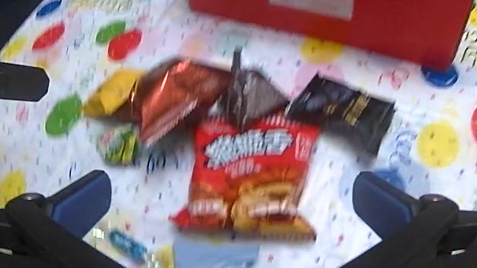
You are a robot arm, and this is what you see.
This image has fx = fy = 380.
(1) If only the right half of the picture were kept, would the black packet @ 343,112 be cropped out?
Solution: no
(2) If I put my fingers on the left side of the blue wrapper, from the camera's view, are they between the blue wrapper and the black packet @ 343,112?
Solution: no
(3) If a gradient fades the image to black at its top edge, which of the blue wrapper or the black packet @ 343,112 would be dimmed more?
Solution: the black packet
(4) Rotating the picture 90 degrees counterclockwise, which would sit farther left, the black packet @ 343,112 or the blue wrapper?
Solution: the black packet
